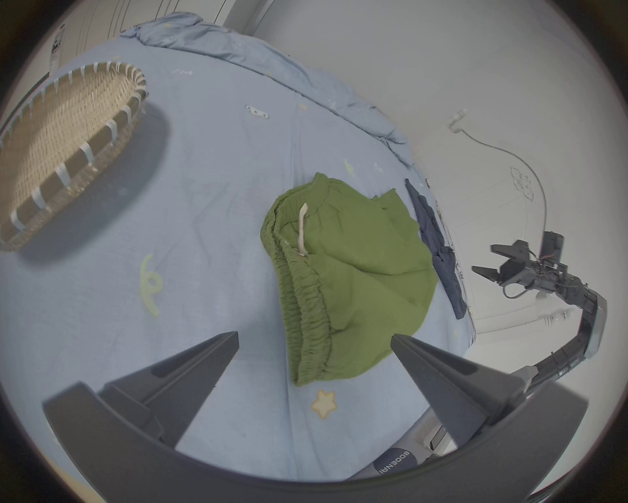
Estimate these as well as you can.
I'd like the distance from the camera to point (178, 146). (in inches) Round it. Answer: It's 6 inches away.
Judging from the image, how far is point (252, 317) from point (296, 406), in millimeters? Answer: I'd say 109 millimeters.
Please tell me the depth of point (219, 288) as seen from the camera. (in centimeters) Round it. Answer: I'd say 15 centimeters.
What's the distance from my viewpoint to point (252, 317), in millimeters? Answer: Roughly 153 millimeters from the viewpoint.
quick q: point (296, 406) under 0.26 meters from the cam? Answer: Yes.
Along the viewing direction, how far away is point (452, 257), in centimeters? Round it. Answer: The depth is 57 centimeters.
